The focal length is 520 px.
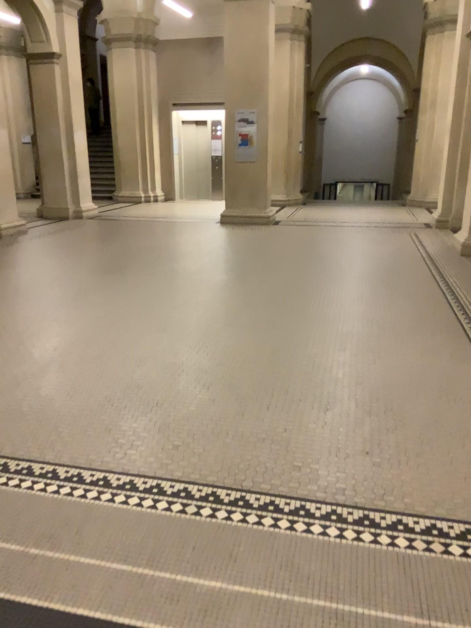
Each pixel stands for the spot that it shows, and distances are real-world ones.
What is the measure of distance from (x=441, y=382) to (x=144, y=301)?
273 cm

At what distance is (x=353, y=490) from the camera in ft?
7.23

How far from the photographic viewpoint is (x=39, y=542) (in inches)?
75.6

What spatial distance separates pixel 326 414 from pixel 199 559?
123 cm

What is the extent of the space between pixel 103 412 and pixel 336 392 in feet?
4.45

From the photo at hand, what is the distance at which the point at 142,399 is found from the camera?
3004 millimetres

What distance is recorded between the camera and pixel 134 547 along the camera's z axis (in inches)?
74.4

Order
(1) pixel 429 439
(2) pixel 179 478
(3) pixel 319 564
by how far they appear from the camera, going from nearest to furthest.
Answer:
1. (3) pixel 319 564
2. (2) pixel 179 478
3. (1) pixel 429 439

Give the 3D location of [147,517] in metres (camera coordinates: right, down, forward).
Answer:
(-0.34, 0.83, 2.04)

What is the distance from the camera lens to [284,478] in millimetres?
2291

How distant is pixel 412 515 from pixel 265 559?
64 centimetres

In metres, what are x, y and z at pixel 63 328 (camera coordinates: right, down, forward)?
(-1.37, 0.17, 4.14)

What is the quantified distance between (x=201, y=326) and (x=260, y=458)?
1912 mm

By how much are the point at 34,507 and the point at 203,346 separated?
1.88 m

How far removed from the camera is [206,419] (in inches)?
110

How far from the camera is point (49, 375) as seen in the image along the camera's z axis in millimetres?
3328

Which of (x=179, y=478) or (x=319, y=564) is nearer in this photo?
(x=319, y=564)

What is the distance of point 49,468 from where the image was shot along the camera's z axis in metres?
2.37

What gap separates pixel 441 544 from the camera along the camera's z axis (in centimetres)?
189

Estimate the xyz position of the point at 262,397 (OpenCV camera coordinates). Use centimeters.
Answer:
(16, 53, 303)

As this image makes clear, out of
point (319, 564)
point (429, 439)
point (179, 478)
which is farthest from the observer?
point (429, 439)
